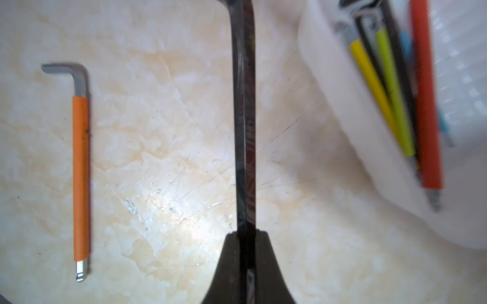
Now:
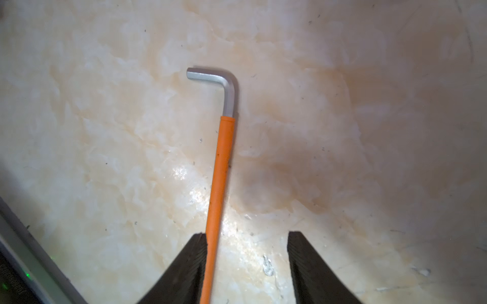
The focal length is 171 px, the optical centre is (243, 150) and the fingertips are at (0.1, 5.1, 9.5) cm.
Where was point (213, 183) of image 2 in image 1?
[73, 148]
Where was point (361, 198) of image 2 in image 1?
[190, 141]
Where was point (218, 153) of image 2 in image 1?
[74, 126]
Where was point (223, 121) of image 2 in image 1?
[75, 100]
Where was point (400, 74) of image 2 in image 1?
[199, 51]
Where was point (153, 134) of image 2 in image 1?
[24, 120]
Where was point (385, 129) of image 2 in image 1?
[196, 90]
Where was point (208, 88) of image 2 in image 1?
[64, 78]
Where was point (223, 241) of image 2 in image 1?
[94, 196]
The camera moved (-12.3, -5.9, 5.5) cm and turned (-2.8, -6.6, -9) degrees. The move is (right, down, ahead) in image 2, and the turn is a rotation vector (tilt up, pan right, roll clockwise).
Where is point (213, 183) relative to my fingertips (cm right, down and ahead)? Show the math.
Same point in image 1: (73, 148)
Lens distortion: small
With the camera's turn undone = (73, 148) rotated by (2.8, 6.6, 9) degrees = (110, 118)
Shift in x = 110 - 213 = -103 px
Pixels from centre = 110 - 243 = -133 px
Depth = (focal length × move right - pixels from centre × move ahead) / shift = (171 × (-12.3) - (-133) × 5.5) / (-103) = (-2103.3 - (-731.5)) / (-103) = -1371.8 / (-103) = 13.3 cm
Right of the camera ≈ -2.3 cm
Down from the camera ≈ 2.4 cm
Offset = (right, down, depth) - fingertips = (-2.3, 2.4, 13.3) - (0.1, 5.1, 9.5) = (-2.4, -2.7, 3.8) cm
Is that point where the fingertips would close? no
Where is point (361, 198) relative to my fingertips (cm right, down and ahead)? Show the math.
Same point in image 1: (190, 141)
Lens distortion: small
With the camera's turn undone = (190, 141) rotated by (2.8, 6.6, 9) degrees = (213, 126)
Shift in x = 213 - 361 = -148 px
Pixels from centre = 213 - 243 = -30 px
Depth = (focal length × move right - pixels from centre × move ahead) / shift = (171 × (-12.3) - (-30) × 5.5) / (-148) = (-2103.3 - (-165)) / (-148) = -1938.3 / (-148) = 13.1 cm
Right of the camera ≈ 9.1 cm
Down from the camera ≈ 3.4 cm
Offset = (right, down, depth) - fingertips = (9.1, 3.4, 13.1) - (0.1, 5.1, 9.5) = (9.0, -1.7, 3.6) cm
Is that point where the fingertips would close? no
